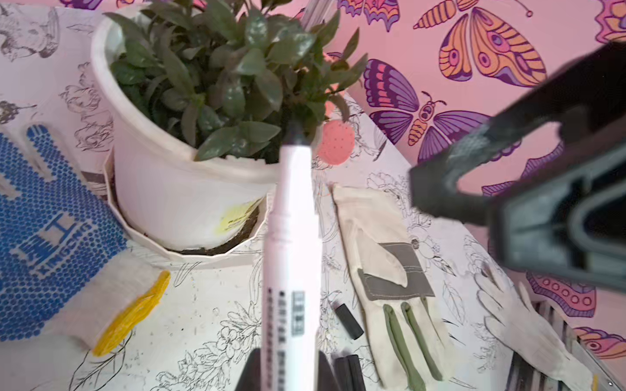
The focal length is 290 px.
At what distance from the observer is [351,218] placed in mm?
416

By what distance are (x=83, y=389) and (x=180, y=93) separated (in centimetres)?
19.6

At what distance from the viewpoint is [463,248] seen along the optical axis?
0.539 metres

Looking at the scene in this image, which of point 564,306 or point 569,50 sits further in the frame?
point 564,306

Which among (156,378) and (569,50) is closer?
(156,378)

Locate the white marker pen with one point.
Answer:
(290, 235)

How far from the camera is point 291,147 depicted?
0.064 m

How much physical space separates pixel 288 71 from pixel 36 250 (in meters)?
0.227

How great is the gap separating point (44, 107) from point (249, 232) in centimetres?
23.6

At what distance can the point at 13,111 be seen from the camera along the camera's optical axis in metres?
0.252

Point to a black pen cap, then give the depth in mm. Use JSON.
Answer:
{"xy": [348, 321], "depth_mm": 321}

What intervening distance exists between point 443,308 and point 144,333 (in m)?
0.381

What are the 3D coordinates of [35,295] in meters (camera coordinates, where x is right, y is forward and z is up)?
(-0.195, 0.186, -0.066)

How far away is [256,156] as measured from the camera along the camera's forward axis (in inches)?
7.21

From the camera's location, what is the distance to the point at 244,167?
17.1cm

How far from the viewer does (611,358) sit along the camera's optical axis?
21.91 inches

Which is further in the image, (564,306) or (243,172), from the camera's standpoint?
(564,306)

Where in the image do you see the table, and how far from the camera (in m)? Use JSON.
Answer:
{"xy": [202, 307], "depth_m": 0.251}

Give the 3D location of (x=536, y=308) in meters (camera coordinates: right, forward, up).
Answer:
(0.407, 0.578, -0.195)

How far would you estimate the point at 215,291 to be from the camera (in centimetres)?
26.5
